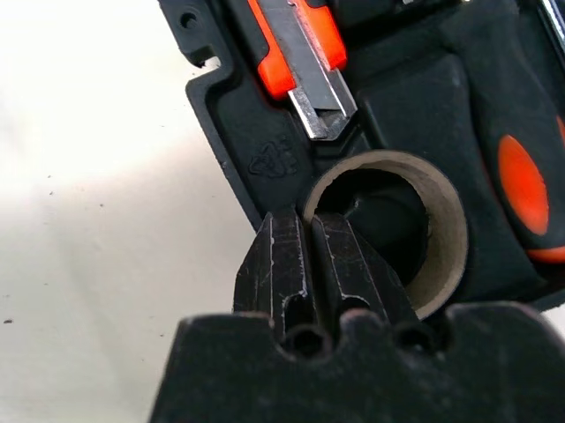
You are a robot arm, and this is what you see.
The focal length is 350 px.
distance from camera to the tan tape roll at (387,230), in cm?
Approximately 11.0 cm.
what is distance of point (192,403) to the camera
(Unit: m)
0.047 m, roughly.
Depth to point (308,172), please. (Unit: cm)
Looks like 11.0 cm.
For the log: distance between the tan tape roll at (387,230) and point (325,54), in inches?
2.3 in
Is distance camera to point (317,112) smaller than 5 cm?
Nope.
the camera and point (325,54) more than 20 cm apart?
Nope.
